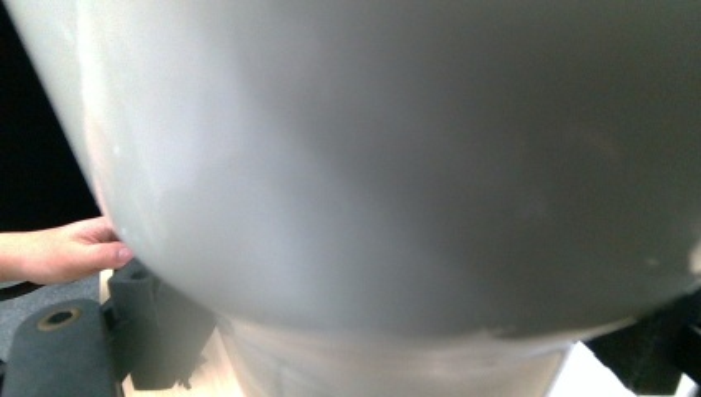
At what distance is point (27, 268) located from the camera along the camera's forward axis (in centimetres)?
29.0

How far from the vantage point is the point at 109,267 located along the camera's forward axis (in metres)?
0.28

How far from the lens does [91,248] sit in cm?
28.0

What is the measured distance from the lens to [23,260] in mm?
290
